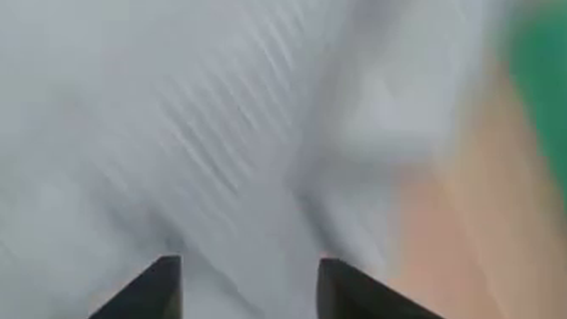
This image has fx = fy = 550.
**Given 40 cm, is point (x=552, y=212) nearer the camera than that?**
Yes.

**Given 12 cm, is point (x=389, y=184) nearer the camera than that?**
No.

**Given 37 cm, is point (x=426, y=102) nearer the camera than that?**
Yes.

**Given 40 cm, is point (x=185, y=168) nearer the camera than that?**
Yes.

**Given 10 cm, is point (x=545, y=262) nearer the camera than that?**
No.

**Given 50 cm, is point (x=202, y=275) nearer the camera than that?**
Yes.

